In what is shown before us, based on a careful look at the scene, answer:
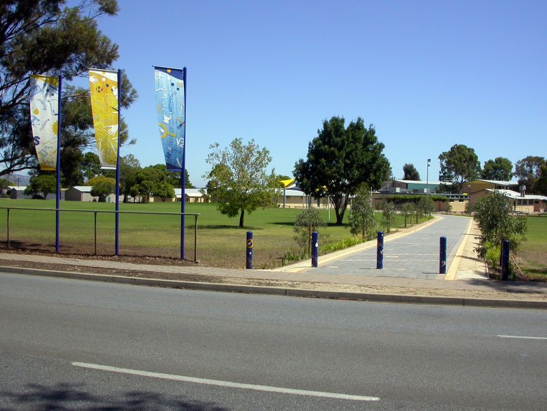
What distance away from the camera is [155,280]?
13.5 m

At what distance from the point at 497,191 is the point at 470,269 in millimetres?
4295

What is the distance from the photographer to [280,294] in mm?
12211

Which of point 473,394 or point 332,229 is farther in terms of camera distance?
point 332,229

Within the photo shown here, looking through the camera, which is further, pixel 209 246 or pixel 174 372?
pixel 209 246

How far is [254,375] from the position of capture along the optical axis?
6.11 meters

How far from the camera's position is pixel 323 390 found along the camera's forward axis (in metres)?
5.67

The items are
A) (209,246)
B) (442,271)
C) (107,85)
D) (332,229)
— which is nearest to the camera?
(442,271)

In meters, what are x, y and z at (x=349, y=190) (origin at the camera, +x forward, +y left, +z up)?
(48.69, -6.62, 1.28)

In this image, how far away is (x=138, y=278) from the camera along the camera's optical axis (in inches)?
540

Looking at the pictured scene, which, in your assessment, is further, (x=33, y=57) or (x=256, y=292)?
(x=33, y=57)

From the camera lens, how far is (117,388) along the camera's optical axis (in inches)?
221

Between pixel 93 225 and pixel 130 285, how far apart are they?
22.9 m

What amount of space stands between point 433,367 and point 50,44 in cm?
1912

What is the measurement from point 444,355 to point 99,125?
14.4 metres

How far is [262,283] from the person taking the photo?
42.8 ft

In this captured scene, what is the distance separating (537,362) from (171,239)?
76.8ft

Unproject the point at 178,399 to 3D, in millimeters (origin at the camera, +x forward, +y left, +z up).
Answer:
(5320, 899, -1840)

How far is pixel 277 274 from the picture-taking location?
14648 millimetres

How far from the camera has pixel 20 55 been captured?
68.9 feet

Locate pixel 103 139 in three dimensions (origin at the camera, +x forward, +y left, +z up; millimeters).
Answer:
(18328, 5557, 2158)

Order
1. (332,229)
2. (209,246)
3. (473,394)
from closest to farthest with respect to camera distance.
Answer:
1. (473,394)
2. (209,246)
3. (332,229)

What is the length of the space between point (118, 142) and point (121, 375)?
1355 centimetres
